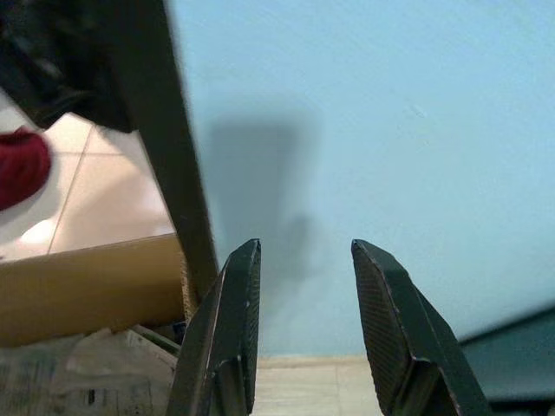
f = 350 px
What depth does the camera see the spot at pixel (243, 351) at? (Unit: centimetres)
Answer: The depth is 6.9 centimetres.
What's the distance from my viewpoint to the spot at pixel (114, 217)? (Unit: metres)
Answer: About 0.887 metres from the camera.
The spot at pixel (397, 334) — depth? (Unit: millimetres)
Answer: Roughly 73 millimetres.
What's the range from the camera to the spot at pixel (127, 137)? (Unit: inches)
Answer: The depth is 24.6 inches.
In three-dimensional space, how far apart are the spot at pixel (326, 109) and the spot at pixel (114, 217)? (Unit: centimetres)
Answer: I get 84.3 centimetres.
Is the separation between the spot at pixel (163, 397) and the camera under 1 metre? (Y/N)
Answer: Y
